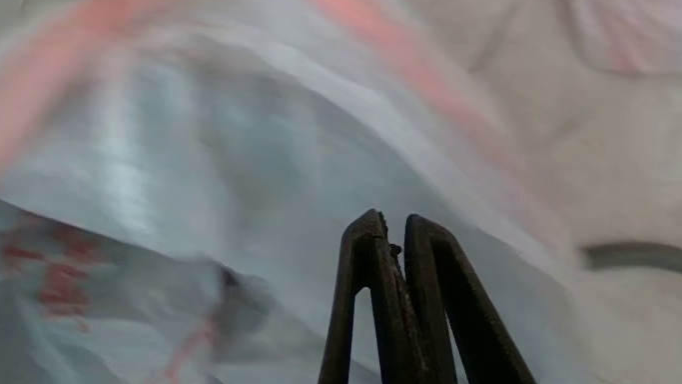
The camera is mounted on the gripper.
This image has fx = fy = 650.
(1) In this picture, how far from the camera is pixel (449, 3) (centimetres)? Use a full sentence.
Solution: From the lens, pixel (449, 3) is about 43.8 cm away.
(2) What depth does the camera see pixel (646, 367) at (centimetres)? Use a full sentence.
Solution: Pixel (646, 367) is at a depth of 47.1 cm.
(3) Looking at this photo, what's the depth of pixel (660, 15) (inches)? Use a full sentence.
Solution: Relative to the camera, pixel (660, 15) sits at a depth of 15.1 in.
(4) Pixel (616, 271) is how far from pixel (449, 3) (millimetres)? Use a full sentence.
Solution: Between pixel (449, 3) and pixel (616, 271), the distance is 222 mm.
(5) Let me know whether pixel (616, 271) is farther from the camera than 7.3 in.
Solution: yep
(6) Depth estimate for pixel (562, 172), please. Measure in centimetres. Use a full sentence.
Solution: Pixel (562, 172) lies at roughly 45.0 cm from the camera.
